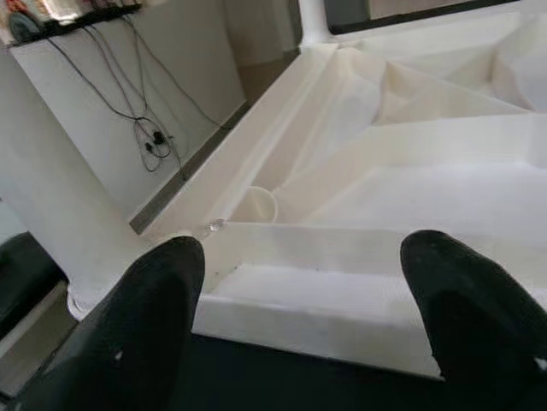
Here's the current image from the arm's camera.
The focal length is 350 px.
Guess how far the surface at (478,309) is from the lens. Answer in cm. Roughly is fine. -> 7 centimetres
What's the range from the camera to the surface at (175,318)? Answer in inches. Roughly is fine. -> 3 inches
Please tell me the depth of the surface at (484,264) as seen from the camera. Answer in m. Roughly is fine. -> 0.08 metres
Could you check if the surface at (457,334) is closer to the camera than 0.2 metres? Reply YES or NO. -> YES
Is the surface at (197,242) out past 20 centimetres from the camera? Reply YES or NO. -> NO
